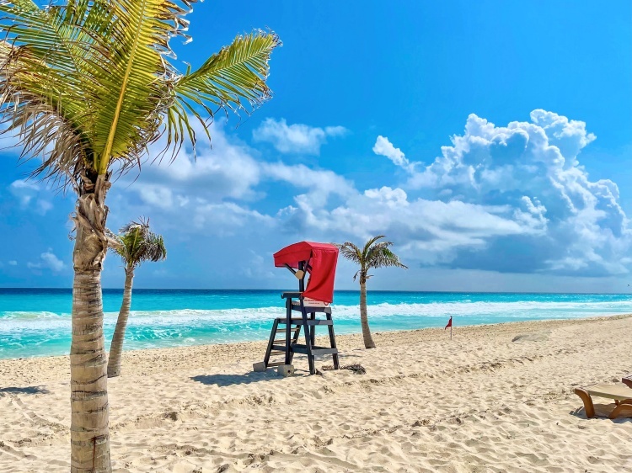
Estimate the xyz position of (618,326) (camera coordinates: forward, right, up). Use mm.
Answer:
(25844, 17647, -5277)

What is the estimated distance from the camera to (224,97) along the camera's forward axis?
3.96 meters

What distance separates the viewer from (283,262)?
1044 cm

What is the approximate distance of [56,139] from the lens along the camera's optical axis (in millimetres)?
3549

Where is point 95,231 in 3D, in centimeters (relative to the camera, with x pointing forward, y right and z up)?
(343, -170, 4)

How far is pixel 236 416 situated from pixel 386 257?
9314mm

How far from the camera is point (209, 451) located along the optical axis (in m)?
5.20

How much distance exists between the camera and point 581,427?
19.4 feet

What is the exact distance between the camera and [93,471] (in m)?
3.48

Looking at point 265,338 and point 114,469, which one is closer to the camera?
point 114,469

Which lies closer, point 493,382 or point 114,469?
point 114,469

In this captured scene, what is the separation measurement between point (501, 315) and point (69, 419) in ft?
158

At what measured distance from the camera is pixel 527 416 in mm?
6281

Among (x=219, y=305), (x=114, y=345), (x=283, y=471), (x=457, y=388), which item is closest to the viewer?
(x=283, y=471)

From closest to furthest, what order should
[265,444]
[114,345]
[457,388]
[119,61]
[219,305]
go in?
[119,61] < [265,444] < [457,388] < [114,345] < [219,305]

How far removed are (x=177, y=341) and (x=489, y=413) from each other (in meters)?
20.7

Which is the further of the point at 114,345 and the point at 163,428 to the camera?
the point at 114,345

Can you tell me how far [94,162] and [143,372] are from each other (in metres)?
11.9

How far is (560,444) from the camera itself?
5.20m

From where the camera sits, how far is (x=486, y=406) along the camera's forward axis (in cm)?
695

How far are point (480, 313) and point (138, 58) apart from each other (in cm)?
5207

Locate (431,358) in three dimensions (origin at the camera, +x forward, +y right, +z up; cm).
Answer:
(1192, 311, -327)

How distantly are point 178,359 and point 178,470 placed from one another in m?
12.8
